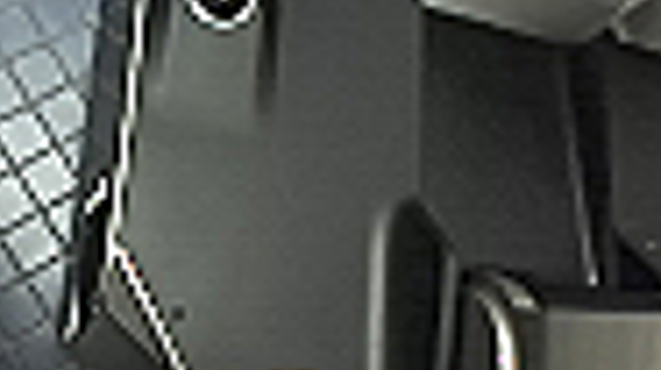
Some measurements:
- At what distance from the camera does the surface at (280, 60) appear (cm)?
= 47.7
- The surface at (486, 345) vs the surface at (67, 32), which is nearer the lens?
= surface at (486, 345)
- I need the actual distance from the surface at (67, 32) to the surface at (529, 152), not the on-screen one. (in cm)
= 49.3
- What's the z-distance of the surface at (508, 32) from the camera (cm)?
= 65.0
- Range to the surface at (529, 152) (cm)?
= 60.4
